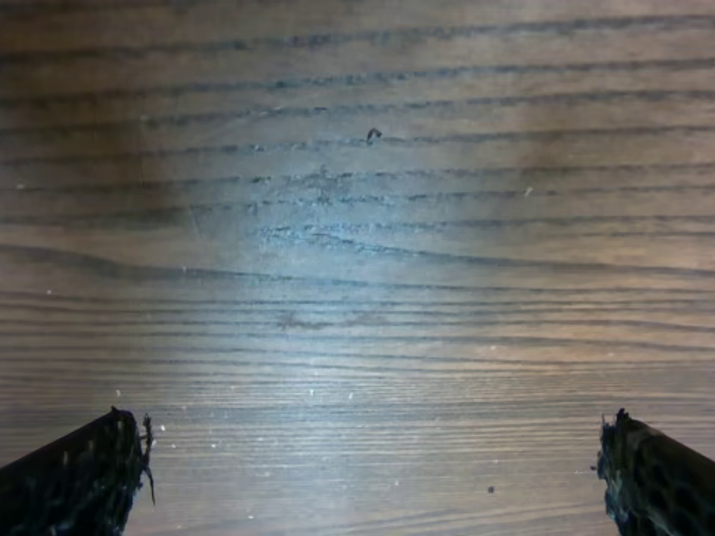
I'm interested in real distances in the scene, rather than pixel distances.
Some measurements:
the spot at (116,338) to the spot at (35,512) dist - 71 millimeters
camera depth of the spot at (453,305) - 134 millimeters
the spot at (51,63) camera range - 88 millimeters
